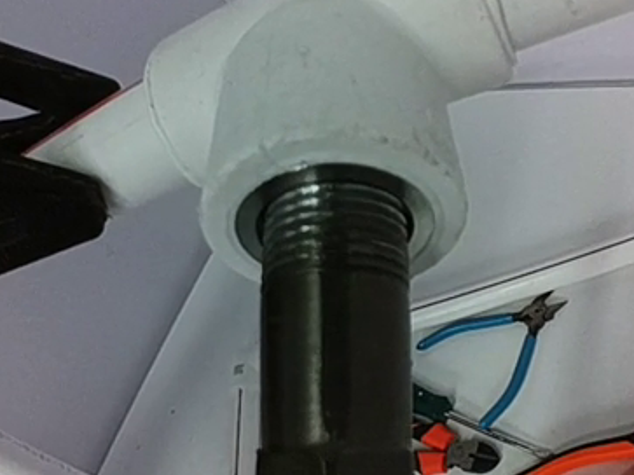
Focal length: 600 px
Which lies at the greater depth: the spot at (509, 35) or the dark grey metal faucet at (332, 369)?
The spot at (509, 35)
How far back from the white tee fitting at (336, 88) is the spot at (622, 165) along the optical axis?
Approximately 0.428 meters
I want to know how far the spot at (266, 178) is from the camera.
Approximately 0.077 meters
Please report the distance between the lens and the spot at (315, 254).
Approximately 0.072 meters
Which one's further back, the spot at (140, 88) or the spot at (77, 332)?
The spot at (77, 332)
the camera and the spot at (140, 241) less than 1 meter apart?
Yes
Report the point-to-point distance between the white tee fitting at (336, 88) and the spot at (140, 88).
Approximately 0.050 meters
